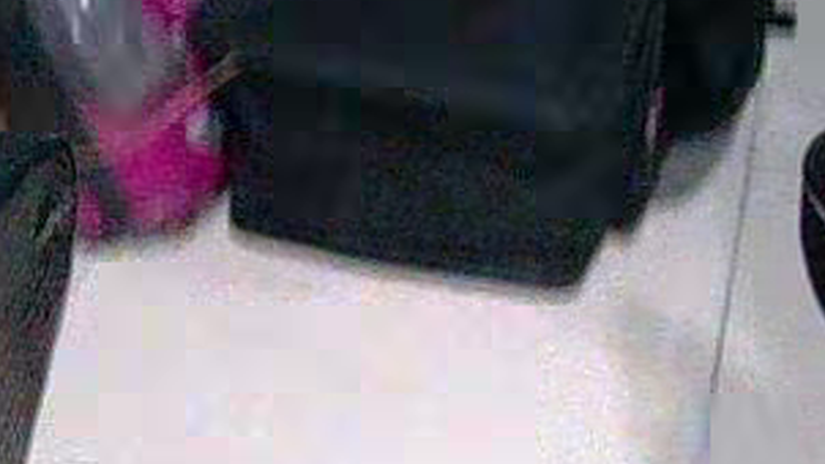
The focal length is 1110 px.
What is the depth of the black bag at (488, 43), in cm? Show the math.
Physical span ≈ 36.3 cm
Edge pixels: (206, 8), (656, 64)
Apparent span = √((656 - 206)² + (64 - 8)²) = 453 px
Depth = focal length · physical span / apparent span = 1110 · 36.3 / 453 = 88.9 cm
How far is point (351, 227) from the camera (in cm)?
94.4
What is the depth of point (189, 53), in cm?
91.9
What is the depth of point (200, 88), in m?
0.92
